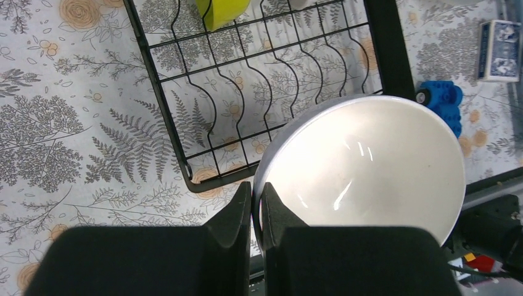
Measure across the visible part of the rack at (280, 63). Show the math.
True span ~ 28.7 cm
Opposite edges: (156, 98), (399, 22)
Span in the image = sqrt((399 - 156)**2 + (98 - 22)**2) = 255 px
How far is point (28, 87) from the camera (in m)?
0.281
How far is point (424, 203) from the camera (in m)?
0.163
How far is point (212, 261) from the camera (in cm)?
3.9
